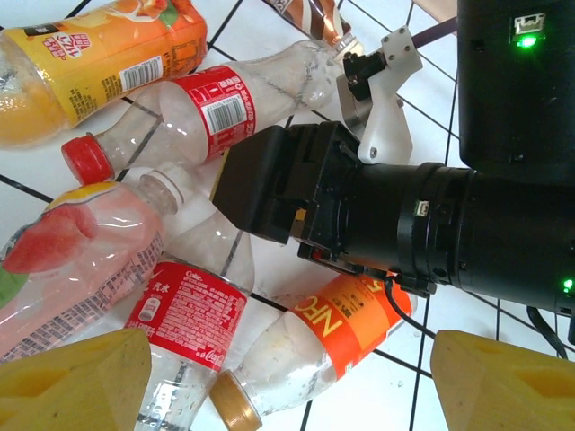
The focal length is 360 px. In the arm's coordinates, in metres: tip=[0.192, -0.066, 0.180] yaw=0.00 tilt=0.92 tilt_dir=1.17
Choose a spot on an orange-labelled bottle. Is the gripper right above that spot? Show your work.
Orange-labelled bottle: at (350, 337)
Going straight down, the gripper lands at: (193, 349)
Gap right in the image: about 0.102 m
Gap up in the image: about 0.008 m
Image right, in the arm's axes = (cos(yaw), sin(yaw)) = (cos(0.00), sin(0.00)) = (1.000, 0.000)
Image up, in the arm's axes = (-sin(yaw), cos(yaw)) = (0.000, 1.000)
Move = gap right * image right + gap up * image up = 0.102 * (1.000, 0.000) + 0.008 * (0.000, 1.000) = (0.102, 0.008) m
New position = tip + move = (0.192, -0.066) + (0.102, 0.008) = (0.294, -0.058) m
Distance to move = sqrt(0.102^2 + 0.008^2) = 0.102 m
Lined up (within 0.02 m)? 0.102 >= 0.02, so no
